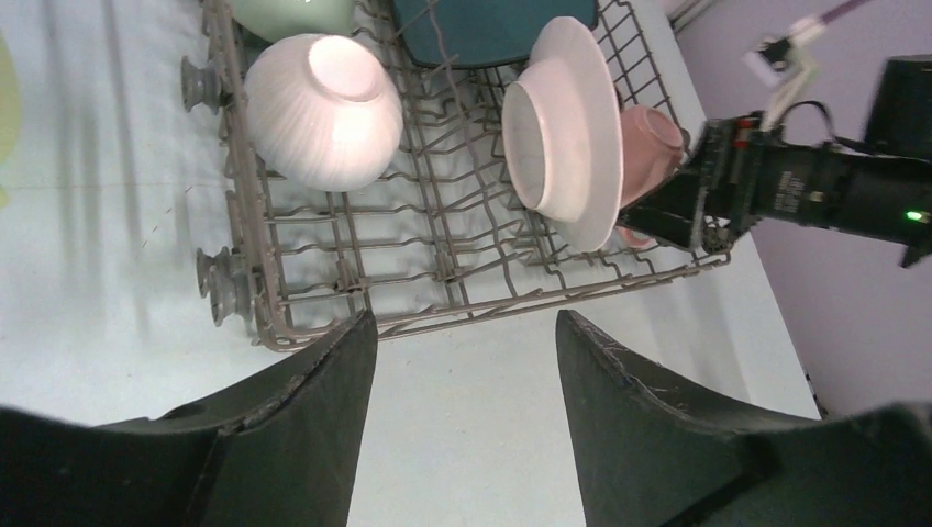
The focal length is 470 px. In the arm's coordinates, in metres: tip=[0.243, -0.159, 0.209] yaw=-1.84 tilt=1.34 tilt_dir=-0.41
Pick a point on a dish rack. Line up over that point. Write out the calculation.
Dish rack: pixel (425, 249)
Where the gripper would land: (306, 398)
Error right in the picture: about 0.080 m
Error up in the picture: about 0.125 m
Picture right, in the arm's axes = (cos(yaw), sin(yaw)) = (cos(-1.84), sin(-1.84)) = (-0.266, -0.964)
Picture up, in the arm's axes = (-sin(yaw), cos(yaw)) = (0.964, -0.266)
Move = error right * picture right + error up * picture up = 0.080 * (-0.266, -0.964) + 0.125 * (0.964, -0.266) = (0.099, -0.110) m
New position = tip + move = (0.243, -0.159) + (0.099, -0.110) = (0.342, -0.269) m
Distance to move = sqrt(0.099^2 + (-0.110)^2) = 0.148 m
Already lined up (within 0.02 m)? 0.148 >= 0.02, so no
